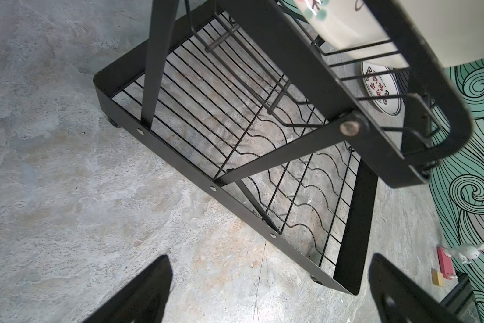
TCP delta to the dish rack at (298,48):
Right by 1.2 centimeters, up by 8.3 centimeters and forward by 2.9 centimeters
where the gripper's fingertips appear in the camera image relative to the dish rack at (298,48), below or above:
Below
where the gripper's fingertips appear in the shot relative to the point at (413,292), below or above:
Above
